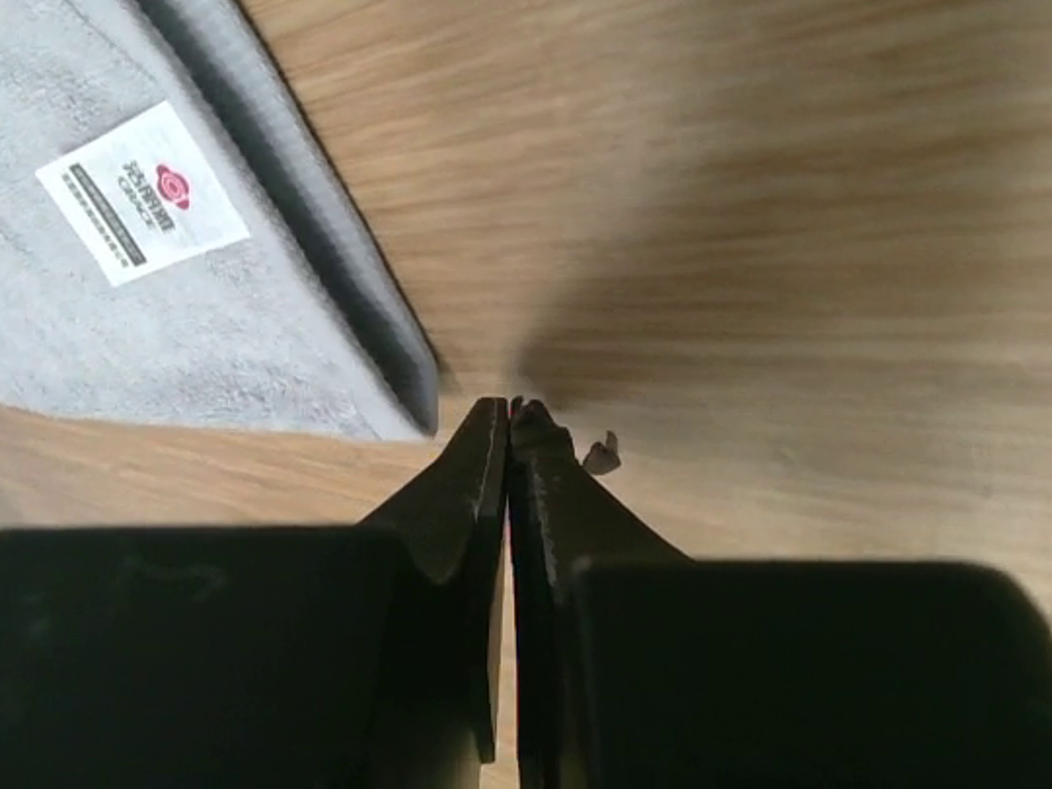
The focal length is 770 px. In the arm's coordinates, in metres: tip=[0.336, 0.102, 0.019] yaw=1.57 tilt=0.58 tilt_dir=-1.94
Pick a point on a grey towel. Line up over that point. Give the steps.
Grey towel: pixel (127, 283)
Going straight down, the gripper lands at: (521, 398)
Error right in the picture: about -0.111 m
Error up in the picture: about -0.007 m (measured parallel to the ground, though from here the point appears above the landing spot)
Picture right, in the arm's axes = (cos(yaw), sin(yaw)) = (cos(1.57), sin(1.57)) = (0.001, 1.000)
Picture up, in the arm's axes = (-sin(yaw), cos(yaw)) = (-1.000, 0.001)
Move = error right * picture right + error up * picture up = -0.111 * (0.001, 1.000) + (-0.007) * (-1.000, 0.001) = (0.007, -0.111) m
Goal = tip + move = (0.336, 0.102) + (0.007, -0.111) = (0.343, -0.009) m
Distance to move = sqrt(0.007^2 + (-0.111)^2) = 0.111 m
Lined up already (within 0.02 m)? 0.111 >= 0.02, so no
